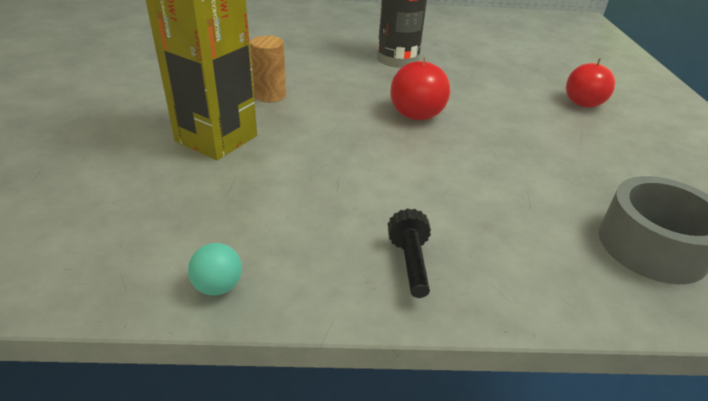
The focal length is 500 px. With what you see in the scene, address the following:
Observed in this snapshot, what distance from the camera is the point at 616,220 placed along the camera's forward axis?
1.494 feet

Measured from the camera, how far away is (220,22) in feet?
1.599

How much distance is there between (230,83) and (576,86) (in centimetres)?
46.2

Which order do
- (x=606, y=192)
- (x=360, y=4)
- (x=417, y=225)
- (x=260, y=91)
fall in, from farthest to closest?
(x=360, y=4) > (x=260, y=91) > (x=606, y=192) > (x=417, y=225)

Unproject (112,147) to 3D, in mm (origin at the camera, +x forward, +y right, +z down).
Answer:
(570, -277, -61)

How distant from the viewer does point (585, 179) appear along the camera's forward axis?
0.564 m

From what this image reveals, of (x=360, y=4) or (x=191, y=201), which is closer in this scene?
(x=191, y=201)

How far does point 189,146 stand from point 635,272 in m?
0.479

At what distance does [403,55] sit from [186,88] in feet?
1.220

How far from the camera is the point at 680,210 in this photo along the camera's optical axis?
0.484m

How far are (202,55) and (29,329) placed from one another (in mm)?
279

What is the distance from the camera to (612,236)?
462 mm

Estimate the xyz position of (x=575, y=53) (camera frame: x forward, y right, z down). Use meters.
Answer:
(0.869, 0.387, -0.258)

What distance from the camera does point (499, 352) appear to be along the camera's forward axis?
1.249 feet

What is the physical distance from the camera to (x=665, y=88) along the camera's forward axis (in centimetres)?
77.0

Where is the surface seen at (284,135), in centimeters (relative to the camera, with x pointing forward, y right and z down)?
(60.8, -8.5, -7.9)

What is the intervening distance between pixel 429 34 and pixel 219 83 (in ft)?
1.681

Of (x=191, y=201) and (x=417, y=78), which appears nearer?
(x=191, y=201)

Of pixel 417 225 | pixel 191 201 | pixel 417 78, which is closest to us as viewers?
pixel 417 225

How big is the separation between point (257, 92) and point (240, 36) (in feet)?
0.505

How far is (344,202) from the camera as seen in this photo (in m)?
0.511

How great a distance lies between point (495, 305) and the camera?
0.413 meters

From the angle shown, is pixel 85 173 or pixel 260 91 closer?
pixel 85 173
